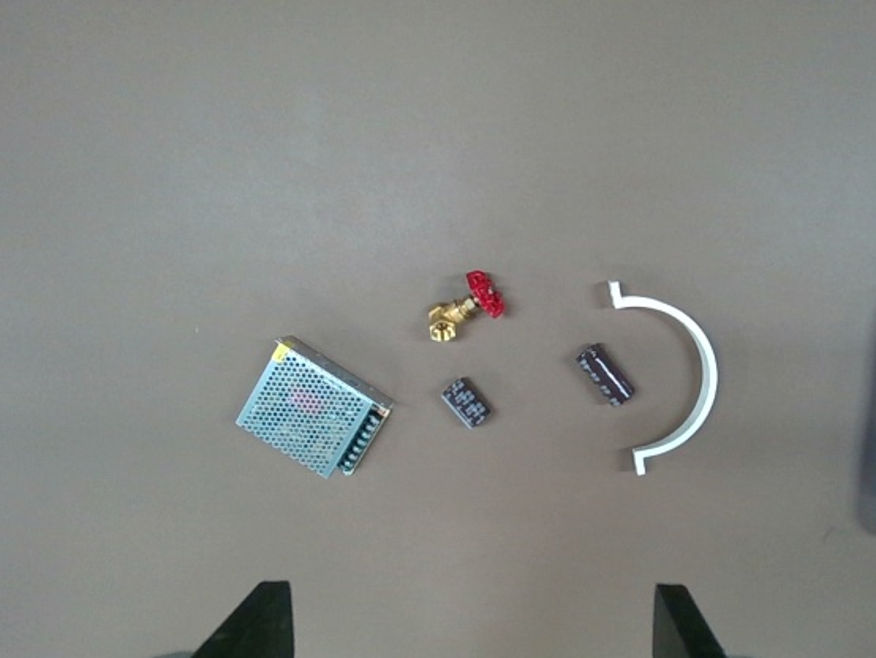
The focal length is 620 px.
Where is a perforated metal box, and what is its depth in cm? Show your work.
Location: (321, 415)
Endpoints: (261, 378), (369, 444)
Size in the image = sqrt((369 - 261)^2 + (444 - 378)^2) = 127 px
Actual size: about 12.6 cm
Depth = focal length * actual size / size in the image = 620 * 12.6 / 127 = 61.5 cm
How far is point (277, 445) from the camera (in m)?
0.630
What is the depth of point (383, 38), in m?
0.577
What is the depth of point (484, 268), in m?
0.616
